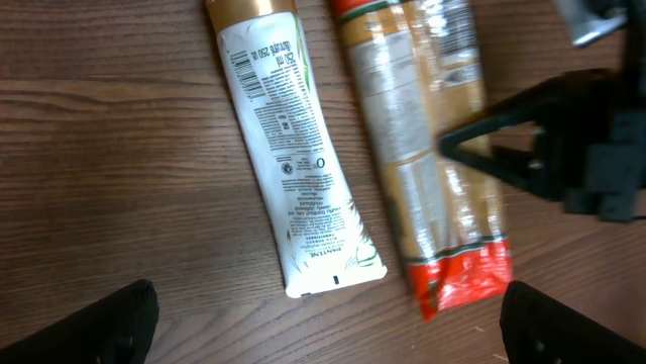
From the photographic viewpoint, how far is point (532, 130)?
0.999 ft

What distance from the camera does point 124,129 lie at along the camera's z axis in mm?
198

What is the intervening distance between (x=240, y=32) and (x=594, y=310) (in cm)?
49.3

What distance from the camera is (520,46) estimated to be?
0.281 m

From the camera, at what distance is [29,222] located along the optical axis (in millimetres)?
192

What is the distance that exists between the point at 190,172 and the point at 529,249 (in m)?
0.332

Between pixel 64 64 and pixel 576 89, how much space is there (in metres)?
0.287

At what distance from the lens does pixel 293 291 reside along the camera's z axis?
0.241m

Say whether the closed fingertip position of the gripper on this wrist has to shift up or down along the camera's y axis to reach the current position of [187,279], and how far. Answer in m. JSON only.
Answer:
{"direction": "down", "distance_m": 0.034}

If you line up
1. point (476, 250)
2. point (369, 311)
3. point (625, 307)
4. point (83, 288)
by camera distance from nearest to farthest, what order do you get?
1. point (83, 288)
2. point (476, 250)
3. point (369, 311)
4. point (625, 307)

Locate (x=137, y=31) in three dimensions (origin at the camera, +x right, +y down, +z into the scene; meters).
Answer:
(-0.109, -0.089, 0.190)

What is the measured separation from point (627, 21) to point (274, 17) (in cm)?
17.7

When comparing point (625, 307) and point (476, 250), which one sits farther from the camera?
point (625, 307)

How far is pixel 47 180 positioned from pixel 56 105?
0.044 meters

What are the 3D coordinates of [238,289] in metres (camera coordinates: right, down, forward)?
(-0.064, 0.079, 0.242)

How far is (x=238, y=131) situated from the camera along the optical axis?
8.66 inches

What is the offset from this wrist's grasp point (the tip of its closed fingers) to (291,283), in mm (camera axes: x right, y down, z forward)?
(-23, 39, 143)

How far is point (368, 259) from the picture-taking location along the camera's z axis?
23.4 cm

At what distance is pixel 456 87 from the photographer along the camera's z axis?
229mm

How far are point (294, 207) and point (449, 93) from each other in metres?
0.134

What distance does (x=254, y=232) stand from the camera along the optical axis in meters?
0.238

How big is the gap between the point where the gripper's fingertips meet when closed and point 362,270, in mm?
147

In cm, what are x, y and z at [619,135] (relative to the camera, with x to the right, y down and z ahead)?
(14.5, -2.3, 15.9)

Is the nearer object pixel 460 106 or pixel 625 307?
pixel 460 106

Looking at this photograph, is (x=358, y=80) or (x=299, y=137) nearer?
(x=299, y=137)

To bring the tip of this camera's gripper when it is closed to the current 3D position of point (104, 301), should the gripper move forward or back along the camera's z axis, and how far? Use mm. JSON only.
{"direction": "back", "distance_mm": 18}

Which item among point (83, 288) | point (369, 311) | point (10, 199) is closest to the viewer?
point (10, 199)
